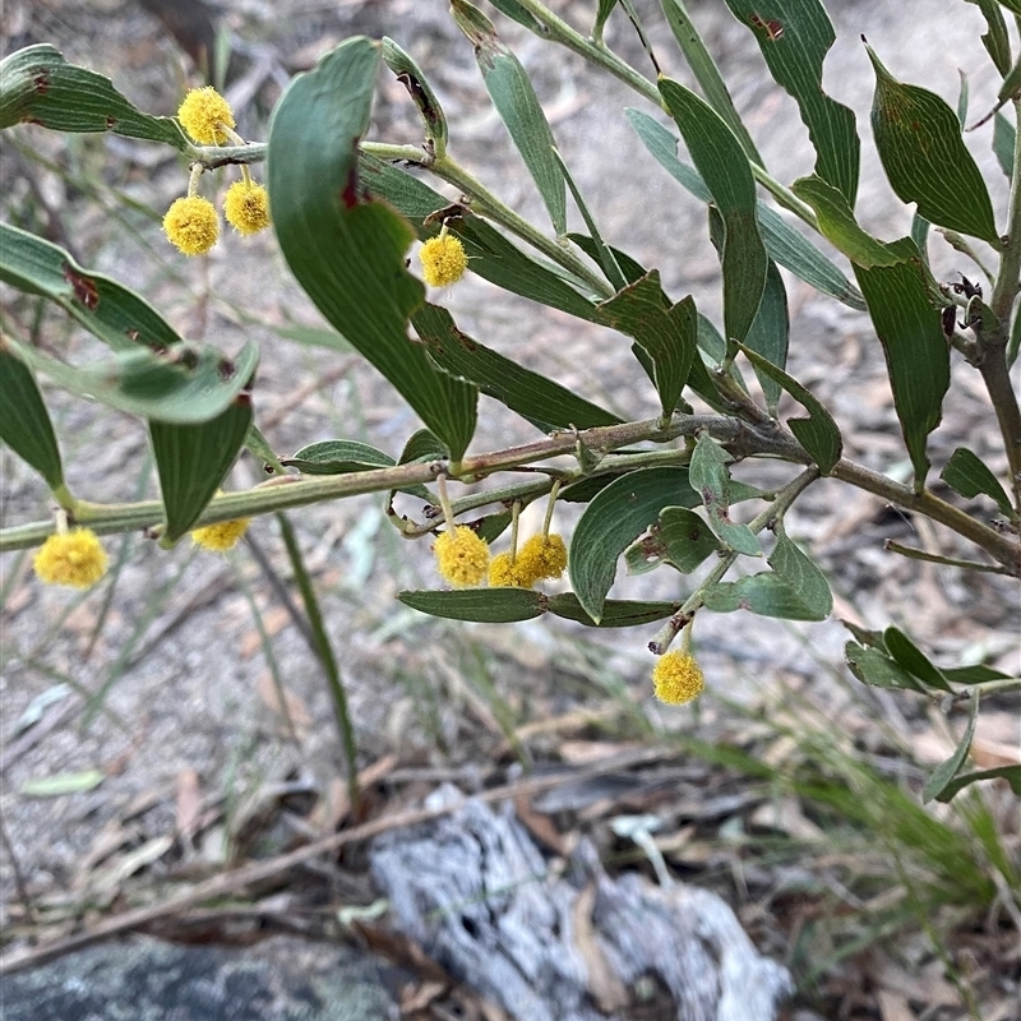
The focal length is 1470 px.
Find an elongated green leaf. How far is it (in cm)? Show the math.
Position in the image: (355, 236)
Endpoints: (298, 75), (454, 458)
Size in pixels = √((454 − 298)² + (458 − 75)²) = 414 px
Real size ≈ 5.1 cm
Depth = focal length × real size / size in pixels = 1470 × 5.1 / 414 = 18.1 cm
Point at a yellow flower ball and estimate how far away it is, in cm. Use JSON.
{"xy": [72, 559], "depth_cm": 18.6}
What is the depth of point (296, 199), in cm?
17.8
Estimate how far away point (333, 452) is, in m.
0.224
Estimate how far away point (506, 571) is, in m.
0.218
